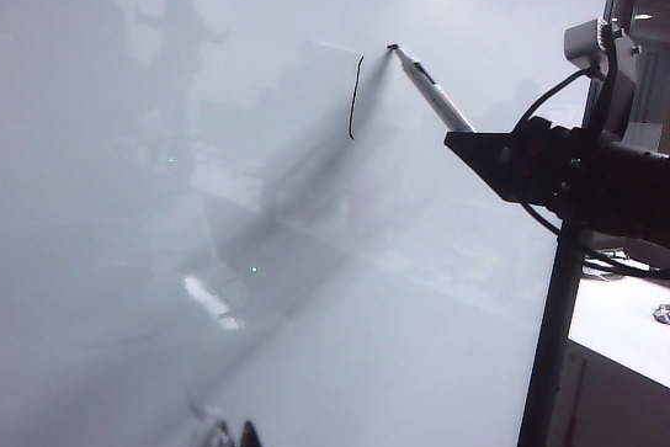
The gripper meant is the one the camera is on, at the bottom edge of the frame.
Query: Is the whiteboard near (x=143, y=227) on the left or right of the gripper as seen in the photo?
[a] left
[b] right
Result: [a] left
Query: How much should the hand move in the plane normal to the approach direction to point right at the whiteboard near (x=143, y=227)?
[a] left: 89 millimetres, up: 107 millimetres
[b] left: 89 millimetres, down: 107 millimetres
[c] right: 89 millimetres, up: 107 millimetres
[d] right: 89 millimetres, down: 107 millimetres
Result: [b] left: 89 millimetres, down: 107 millimetres
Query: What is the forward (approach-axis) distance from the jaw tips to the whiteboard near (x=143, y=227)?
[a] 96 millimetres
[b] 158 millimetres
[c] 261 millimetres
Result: [c] 261 millimetres
